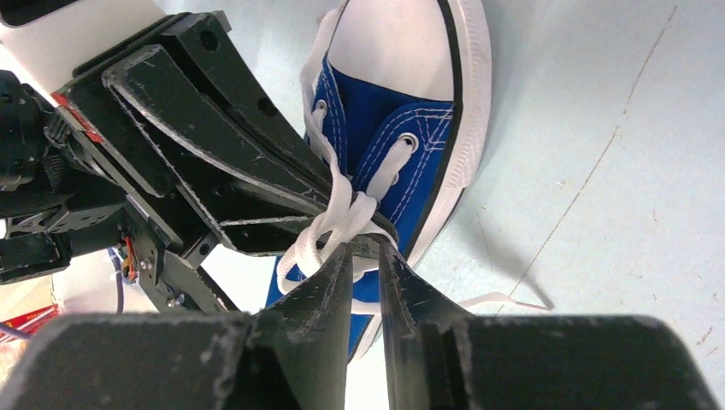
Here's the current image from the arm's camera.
(1) Depth of the spot at pixel column 264, row 51 from the viewer?
[1] 25.7 centimetres [2] 48.5 centimetres [3] 173.0 centimetres [4] 91.6 centimetres
Solution: [1] 25.7 centimetres
(2) Is the spot at pixel column 128, row 82 in excess of 26 centimetres from the lens?
[1] Yes [2] No
Solution: [2] No
(3) What is the depth value of the spot at pixel column 32, row 71?
[1] 24.6 centimetres [2] 13.0 centimetres [3] 6.9 centimetres
Solution: [2] 13.0 centimetres
(4) What is the depth value of the spot at pixel column 45, row 286?
[1] 77.1 centimetres [2] 37.2 centimetres
Solution: [1] 77.1 centimetres
(5) Guess how far the spot at pixel column 286, row 249 is from the lens.
[1] 31.2 centimetres [2] 17.9 centimetres
Solution: [2] 17.9 centimetres
(6) So how far away from us is the spot at pixel column 350, row 74 in this picture?
[1] 32.4 centimetres [2] 62.7 centimetres [3] 121.1 centimetres [4] 16.8 centimetres
Solution: [4] 16.8 centimetres
(7) Is the spot at pixel column 13, row 209 less than 10 centimetres out from the lens?
[1] Yes [2] No
Solution: [2] No
(8) Report the point-to-point distance between the spot at pixel column 286, row 249 and the spot at pixel column 13, row 209.
[1] 16.2 centimetres [2] 25.6 centimetres [3] 10.2 centimetres
Solution: [1] 16.2 centimetres
